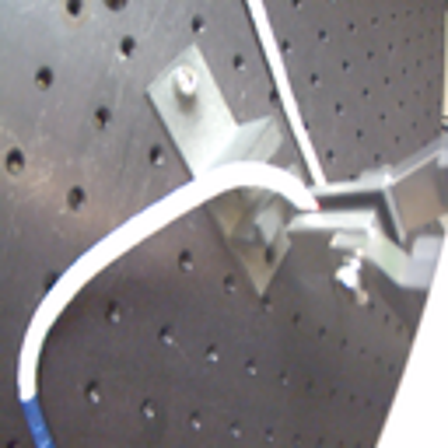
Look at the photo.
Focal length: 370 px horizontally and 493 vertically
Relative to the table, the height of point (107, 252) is 0.7 inches.
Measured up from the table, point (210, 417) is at 0.0 inches.
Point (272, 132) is 1.1 inches above the table.
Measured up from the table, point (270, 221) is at 1.1 inches.
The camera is 5.1 inches above the table.
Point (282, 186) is 1.5 inches above the table.
